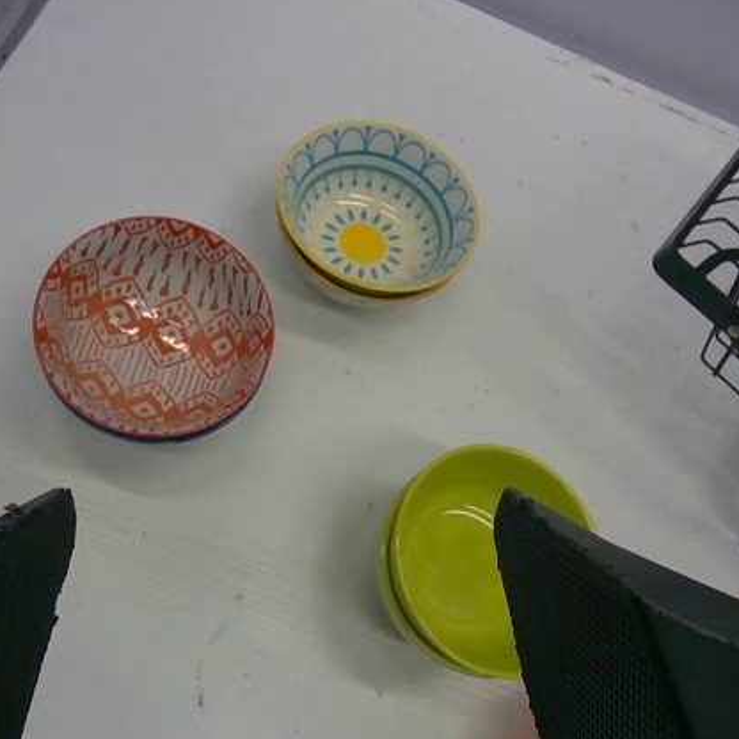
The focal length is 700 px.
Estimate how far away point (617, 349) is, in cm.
49.8
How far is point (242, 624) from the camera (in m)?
0.373
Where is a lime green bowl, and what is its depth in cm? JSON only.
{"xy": [443, 555], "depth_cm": 37.8}
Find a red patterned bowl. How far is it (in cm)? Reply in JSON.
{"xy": [155, 324], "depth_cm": 39.3}
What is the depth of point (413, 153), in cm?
43.9
